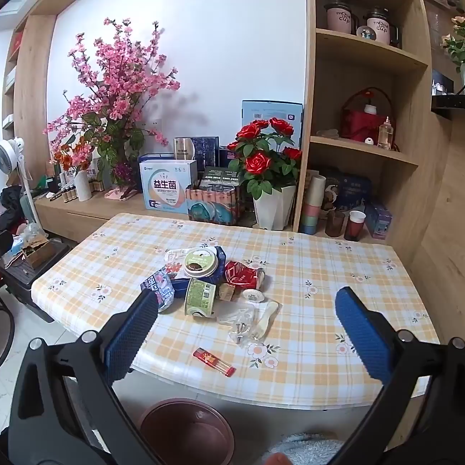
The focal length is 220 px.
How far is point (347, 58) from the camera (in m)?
0.623
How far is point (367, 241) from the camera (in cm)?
81.7
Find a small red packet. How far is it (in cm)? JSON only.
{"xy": [200, 354], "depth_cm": 37.9}
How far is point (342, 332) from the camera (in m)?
0.429
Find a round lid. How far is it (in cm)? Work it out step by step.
Pixel: (200, 262)
Edges: (184, 263), (218, 263)
Size in pixels = 218 − 184 = 34 px
Real size ≈ 8.5 cm
Depth = focal length × real size / size in pixels = 220 × 8.5 / 34 = 55.0 cm
